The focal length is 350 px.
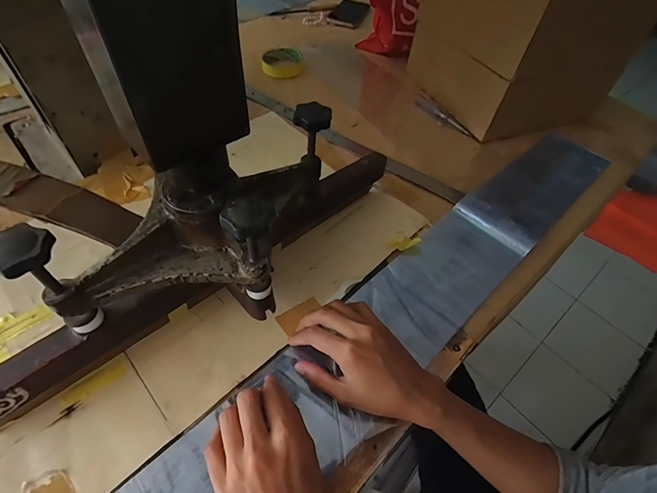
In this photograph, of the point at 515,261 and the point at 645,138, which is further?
the point at 645,138

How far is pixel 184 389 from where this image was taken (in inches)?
12.24

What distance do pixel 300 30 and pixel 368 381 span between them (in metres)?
0.853

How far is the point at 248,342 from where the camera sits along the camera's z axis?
1.126ft

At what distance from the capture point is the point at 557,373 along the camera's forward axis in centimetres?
127.8

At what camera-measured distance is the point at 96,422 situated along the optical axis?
11.50 inches

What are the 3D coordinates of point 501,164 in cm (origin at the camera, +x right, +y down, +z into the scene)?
(29.1, -13.8, 57.9)

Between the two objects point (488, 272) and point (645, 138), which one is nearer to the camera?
point (488, 272)

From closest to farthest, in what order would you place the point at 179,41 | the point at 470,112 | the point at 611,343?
the point at 179,41
the point at 470,112
the point at 611,343

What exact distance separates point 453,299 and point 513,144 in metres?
0.313

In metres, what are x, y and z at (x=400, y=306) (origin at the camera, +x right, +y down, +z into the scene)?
(0.079, 0.065, 0.376)

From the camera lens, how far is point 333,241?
435 millimetres

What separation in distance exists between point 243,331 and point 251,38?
0.715 meters

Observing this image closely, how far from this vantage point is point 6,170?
30.2 centimetres

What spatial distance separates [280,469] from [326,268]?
213 millimetres

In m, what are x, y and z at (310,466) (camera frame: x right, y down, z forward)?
(-0.013, 0.164, 0.256)

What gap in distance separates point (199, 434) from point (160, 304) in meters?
0.123

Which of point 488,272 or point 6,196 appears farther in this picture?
point 488,272

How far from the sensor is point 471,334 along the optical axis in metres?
0.368

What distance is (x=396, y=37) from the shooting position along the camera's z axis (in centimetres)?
72.9

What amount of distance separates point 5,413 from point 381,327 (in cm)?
30.7

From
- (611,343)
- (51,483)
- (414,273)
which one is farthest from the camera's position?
(611,343)

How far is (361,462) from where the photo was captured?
11.22 inches
